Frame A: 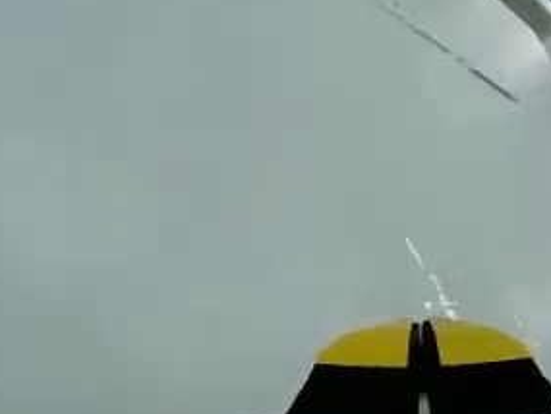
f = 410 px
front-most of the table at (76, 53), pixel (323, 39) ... the table at (76, 53)
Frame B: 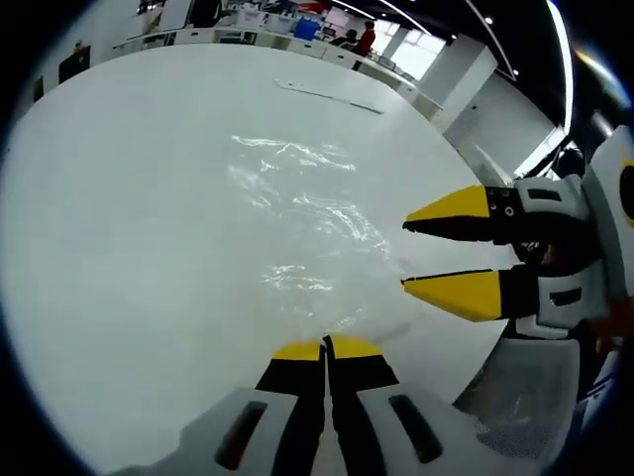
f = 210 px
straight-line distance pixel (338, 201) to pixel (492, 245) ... 397 millimetres
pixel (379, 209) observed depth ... 252 millimetres
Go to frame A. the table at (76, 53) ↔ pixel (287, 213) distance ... 163 millimetres
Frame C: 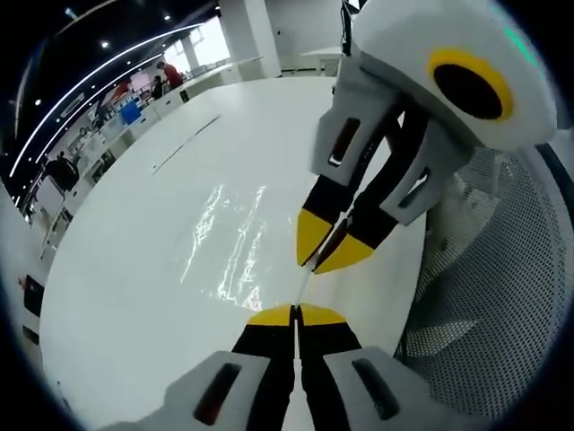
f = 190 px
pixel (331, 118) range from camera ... 88 millimetres
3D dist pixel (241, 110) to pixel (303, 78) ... 349 millimetres
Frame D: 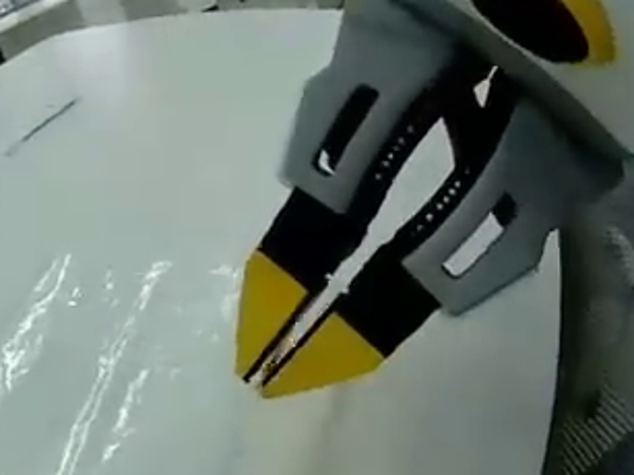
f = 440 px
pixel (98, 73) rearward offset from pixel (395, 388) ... 403 millimetres
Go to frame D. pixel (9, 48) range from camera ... 2186 millimetres
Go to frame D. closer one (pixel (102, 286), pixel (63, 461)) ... pixel (63, 461)
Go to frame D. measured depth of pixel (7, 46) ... 2154 millimetres
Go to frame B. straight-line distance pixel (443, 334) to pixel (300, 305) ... 167 millimetres
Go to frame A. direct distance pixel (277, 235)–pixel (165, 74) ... 122 millimetres
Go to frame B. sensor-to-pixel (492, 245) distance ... 364 millimetres
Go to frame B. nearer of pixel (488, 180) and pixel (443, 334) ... pixel (443, 334)
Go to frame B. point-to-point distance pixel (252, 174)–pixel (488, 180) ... 2133 millimetres
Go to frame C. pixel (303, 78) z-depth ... 641 millimetres
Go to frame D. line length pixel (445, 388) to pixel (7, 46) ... 3110 millimetres
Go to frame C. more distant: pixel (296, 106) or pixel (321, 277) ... pixel (296, 106)
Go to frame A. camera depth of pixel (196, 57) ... 269 millimetres
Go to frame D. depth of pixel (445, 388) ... 204 millimetres
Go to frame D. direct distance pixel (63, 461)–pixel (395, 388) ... 173 millimetres
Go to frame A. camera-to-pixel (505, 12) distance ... 896 millimetres
